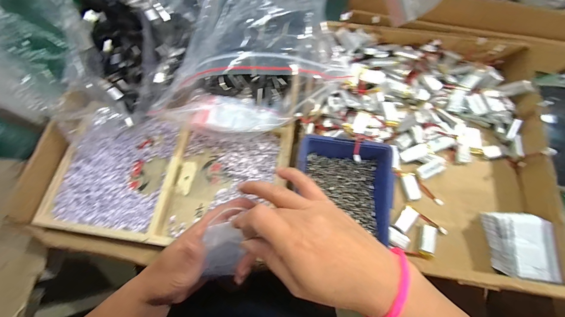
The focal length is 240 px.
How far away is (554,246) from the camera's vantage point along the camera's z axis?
11.89 inches

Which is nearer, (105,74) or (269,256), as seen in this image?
(269,256)

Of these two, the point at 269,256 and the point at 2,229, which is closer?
the point at 269,256

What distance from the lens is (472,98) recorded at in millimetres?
383

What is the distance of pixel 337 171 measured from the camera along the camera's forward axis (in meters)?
0.356

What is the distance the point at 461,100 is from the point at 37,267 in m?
0.675

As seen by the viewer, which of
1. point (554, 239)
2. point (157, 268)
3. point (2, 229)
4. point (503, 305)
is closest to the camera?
point (157, 268)

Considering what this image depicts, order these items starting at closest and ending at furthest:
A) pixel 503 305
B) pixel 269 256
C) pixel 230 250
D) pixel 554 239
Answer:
pixel 269 256, pixel 230 250, pixel 554 239, pixel 503 305

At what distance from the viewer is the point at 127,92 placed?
1.240 ft

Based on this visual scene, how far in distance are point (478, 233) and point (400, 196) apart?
116 mm

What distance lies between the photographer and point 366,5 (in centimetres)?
39.4

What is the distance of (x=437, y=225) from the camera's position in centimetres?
34.4

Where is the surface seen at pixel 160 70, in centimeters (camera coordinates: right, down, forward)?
(-19.4, -14.0, 38.4)

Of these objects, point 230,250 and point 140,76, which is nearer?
point 230,250

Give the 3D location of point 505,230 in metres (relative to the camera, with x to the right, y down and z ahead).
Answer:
(0.288, 0.093, 0.311)

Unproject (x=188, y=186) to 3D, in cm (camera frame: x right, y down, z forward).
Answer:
(-14.3, 4.2, 36.8)

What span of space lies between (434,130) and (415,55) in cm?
12.4

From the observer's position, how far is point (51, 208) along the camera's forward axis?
343 millimetres

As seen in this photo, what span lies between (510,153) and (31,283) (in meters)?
0.722

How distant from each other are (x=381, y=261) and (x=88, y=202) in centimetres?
38.7

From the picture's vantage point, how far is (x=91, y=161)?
1.176 feet

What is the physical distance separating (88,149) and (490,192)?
610mm

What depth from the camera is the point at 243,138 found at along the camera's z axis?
37.8 cm
